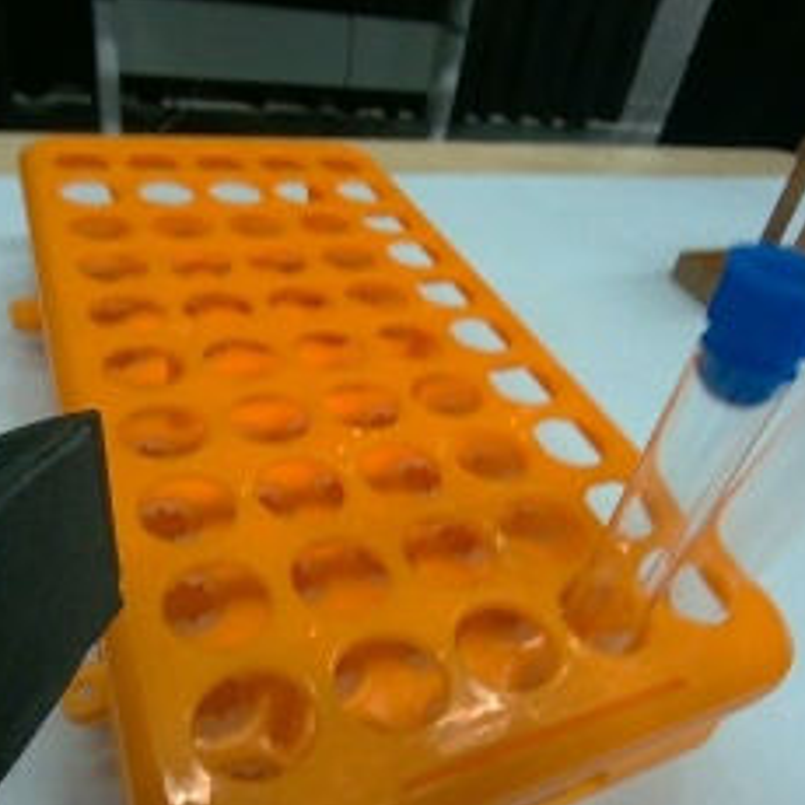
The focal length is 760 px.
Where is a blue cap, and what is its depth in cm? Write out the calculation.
Pixel: (782, 295)
Endpoints: (724, 400), (798, 252)
Apparent span = √((798 − 724)² + (400 − 252)²) = 165 px
True span ≈ 2.2 cm
Depth = focal length × true span / apparent span = 760 × 2.2 / 165 = 10.1 cm
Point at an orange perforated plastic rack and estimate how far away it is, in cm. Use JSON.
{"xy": [369, 456], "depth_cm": 16.6}
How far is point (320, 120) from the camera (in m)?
2.156
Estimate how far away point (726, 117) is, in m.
1.438
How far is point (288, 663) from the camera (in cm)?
12.3
